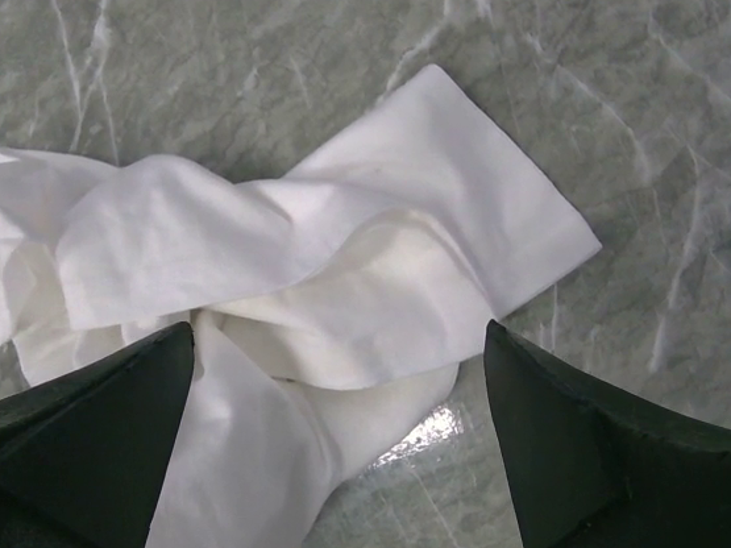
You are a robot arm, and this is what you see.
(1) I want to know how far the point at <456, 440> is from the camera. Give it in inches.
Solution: 10.1 in.
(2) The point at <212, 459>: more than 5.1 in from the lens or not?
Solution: Yes.
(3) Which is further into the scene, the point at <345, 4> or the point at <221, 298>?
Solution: The point at <345, 4>.
